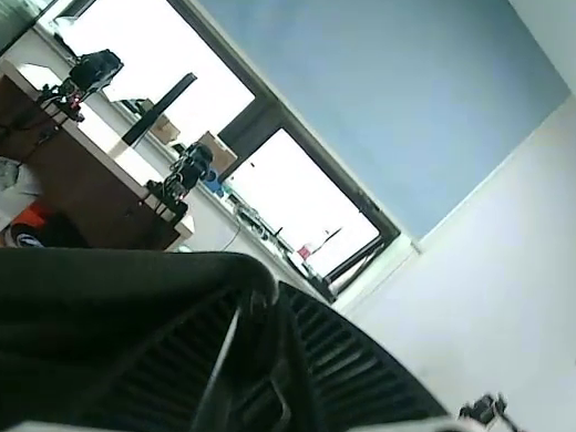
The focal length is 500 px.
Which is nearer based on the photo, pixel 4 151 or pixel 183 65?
pixel 4 151

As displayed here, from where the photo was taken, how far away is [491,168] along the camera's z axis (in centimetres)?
241.7

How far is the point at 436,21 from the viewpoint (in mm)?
2236

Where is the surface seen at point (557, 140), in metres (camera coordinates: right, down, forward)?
(1.324, -0.373, 2.489)

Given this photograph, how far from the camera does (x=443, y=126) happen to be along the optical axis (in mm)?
2357

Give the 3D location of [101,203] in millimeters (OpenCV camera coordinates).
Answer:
(-588, -40, 1576)

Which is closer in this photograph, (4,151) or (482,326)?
(4,151)

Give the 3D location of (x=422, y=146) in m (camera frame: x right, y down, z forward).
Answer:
(0.633, -0.326, 2.368)

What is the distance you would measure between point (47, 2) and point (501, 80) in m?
2.012

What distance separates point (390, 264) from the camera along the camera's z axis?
2509mm

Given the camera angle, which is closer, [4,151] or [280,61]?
[4,151]

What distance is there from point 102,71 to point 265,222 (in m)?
1.199

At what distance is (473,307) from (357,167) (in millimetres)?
961

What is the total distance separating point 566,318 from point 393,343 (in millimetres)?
927

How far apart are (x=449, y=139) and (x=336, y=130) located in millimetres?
542

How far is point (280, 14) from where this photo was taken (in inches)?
85.01

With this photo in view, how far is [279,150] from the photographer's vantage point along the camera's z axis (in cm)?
242.3

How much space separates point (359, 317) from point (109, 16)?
5.991ft

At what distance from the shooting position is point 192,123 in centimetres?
234.6

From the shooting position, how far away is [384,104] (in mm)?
2304

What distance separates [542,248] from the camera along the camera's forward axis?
2581 millimetres
